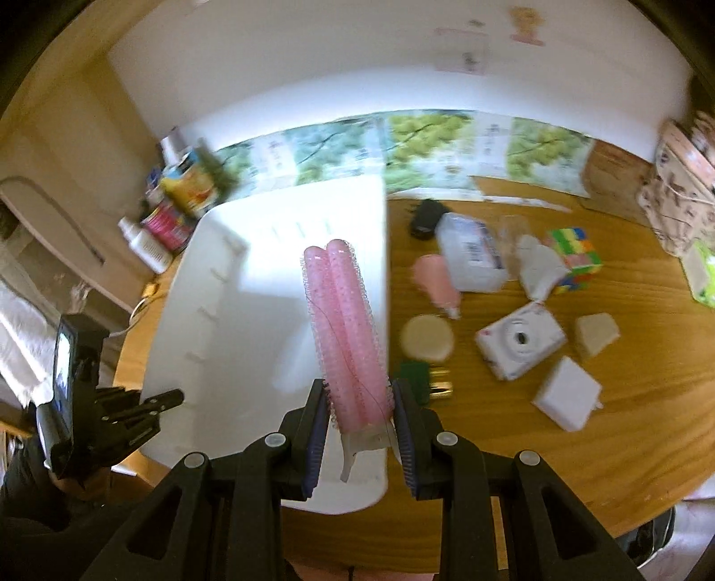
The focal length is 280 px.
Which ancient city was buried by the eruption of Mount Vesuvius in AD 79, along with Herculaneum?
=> Pompeii
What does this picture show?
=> It shows a gripper holding a wrapped pink item over a white tray on a wooden surface, with various small objects lying to the right.
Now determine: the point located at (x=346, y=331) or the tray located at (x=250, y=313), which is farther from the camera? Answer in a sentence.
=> I'd go with the tray.
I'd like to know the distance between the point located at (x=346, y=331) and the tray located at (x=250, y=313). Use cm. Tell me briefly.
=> approx 25.6 centimetres
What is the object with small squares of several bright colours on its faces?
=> A colourful puzzle cube
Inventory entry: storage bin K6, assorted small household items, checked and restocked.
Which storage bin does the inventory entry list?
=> The entry lists storage bin K6.
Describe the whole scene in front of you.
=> Black gripper fingers hold a pink, tube-like item in clear wrapping above a white tray on a wooden surface. To the right of the tray are assorted small objects, including a white camera-like device, a colourful cube and a round beige item. Bottles stand on the left, another dark gripper is visible at the left edge, and a strip of leafy pictures runs along the back wall.
